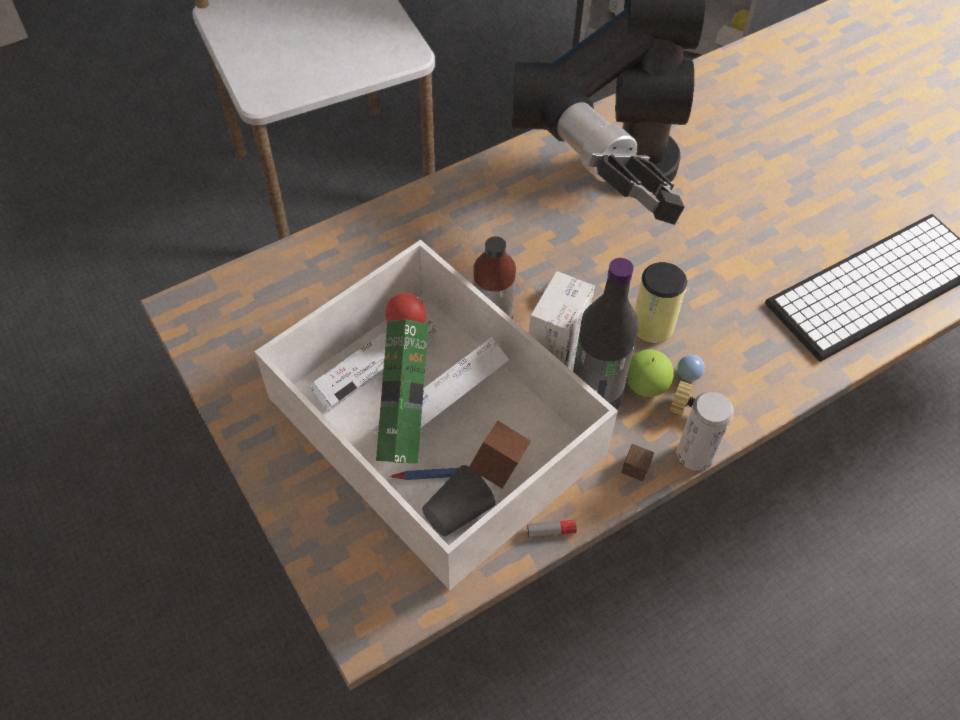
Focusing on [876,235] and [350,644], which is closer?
[350,644]

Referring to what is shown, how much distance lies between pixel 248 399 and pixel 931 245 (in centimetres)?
111.2

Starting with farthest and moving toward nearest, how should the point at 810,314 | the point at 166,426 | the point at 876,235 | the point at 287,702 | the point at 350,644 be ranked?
the point at 166,426
the point at 287,702
the point at 876,235
the point at 810,314
the point at 350,644

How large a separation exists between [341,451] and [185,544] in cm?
85.2

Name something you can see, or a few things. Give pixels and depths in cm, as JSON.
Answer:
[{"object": "battery", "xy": [551, 528], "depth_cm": 134.2}, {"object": "bottle", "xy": [608, 336], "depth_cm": 129.7}]

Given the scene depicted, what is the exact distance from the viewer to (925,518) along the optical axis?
6.808 feet

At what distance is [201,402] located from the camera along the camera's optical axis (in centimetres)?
146.6

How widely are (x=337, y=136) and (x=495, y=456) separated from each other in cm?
161.1

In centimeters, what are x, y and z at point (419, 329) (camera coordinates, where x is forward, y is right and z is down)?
(131.8, -8.0, -4.0)

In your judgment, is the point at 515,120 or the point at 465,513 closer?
the point at 465,513

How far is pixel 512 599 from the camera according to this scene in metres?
1.968

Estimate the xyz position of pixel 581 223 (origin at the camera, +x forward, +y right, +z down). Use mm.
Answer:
(1669, 169, -227)

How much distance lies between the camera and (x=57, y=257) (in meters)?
2.437

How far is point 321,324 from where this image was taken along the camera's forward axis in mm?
1432

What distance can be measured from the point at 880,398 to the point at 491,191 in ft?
3.573

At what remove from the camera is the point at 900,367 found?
7.496ft

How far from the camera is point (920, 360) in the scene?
2296 millimetres

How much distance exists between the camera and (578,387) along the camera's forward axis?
1.357 meters
